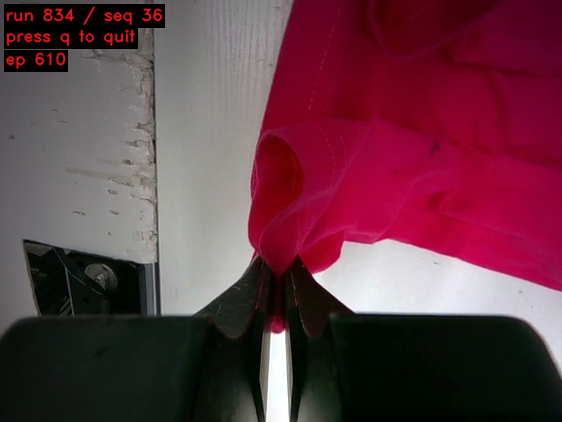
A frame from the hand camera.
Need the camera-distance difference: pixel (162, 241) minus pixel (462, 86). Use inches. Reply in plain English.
Pixel (162, 241) sits 3.3 in further back.

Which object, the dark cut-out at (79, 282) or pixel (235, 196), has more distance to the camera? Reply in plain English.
the dark cut-out at (79, 282)

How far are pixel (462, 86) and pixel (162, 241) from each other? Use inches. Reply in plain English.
Looks like 9.5 in.

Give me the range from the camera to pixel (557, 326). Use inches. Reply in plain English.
Depth: 10.5 in.

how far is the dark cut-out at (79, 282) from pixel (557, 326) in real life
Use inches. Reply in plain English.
Looks like 15.6 in.

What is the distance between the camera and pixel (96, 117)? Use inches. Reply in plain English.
I'd estimate 9.8 in.

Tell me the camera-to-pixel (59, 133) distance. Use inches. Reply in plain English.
10.2 in or so.

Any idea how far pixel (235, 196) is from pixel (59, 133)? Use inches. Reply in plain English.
Close to 5.6 in.

